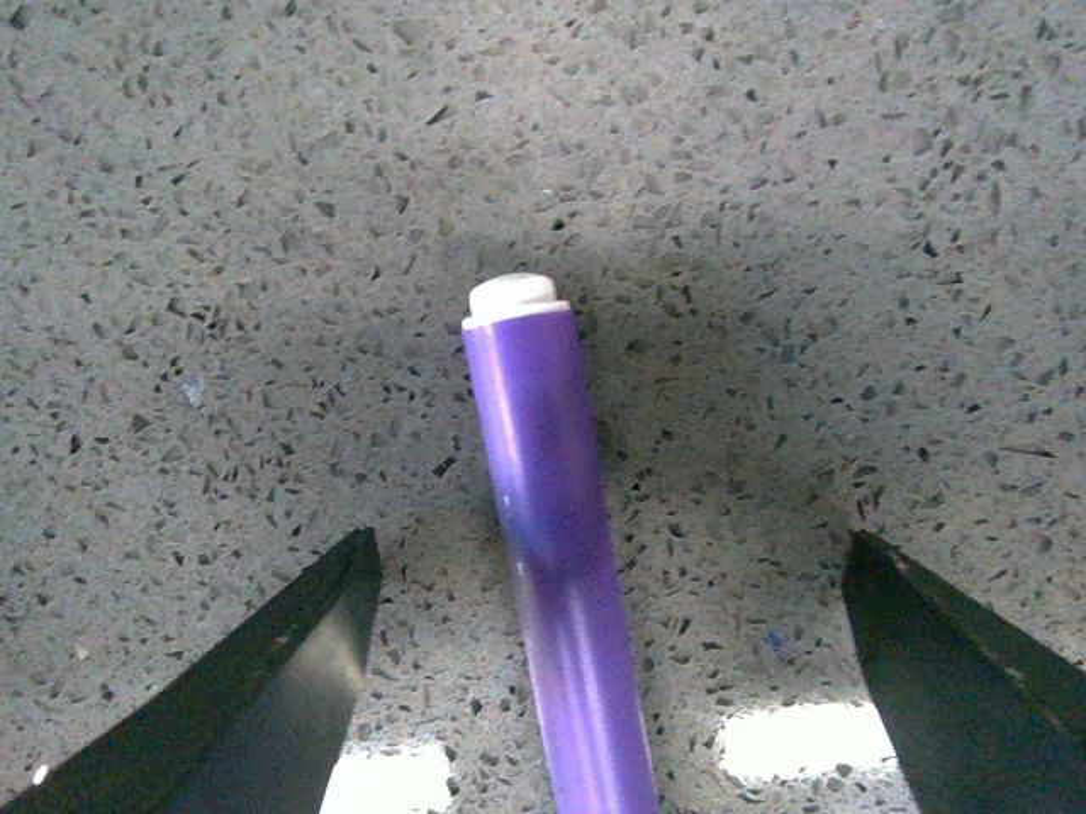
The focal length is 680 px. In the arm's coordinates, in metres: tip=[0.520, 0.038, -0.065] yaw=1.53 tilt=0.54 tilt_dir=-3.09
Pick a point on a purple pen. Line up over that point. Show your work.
Purple pen: at (560, 579)
Spot straight below the gripper: (602, 559)
Gap right in the picture: about -0.006 m
Gap up in the picture: about -0.001 m
Picture right, in the arm's axes = (cos(yaw), sin(yaw)) = (cos(1.53), sin(1.53)) = (0.041, 0.999)
Picture up, in the arm's axes = (-sin(yaw), cos(yaw)) = (-0.999, 0.041)
Move = gap right * picture right + gap up * picture up = -0.006 * (0.041, 0.999) + (-0.001) * (-0.999, 0.041) = (0.001, -0.006) m
Goal = tip + move = (0.520, 0.038) + (0.001, -0.006) = (0.521, 0.032) m
Length of the move = sqrt(0.001^2 + (-0.006)^2) = 0.006 m
Lined up already (within 0.02 m)? 0.006 < 0.02, so yes
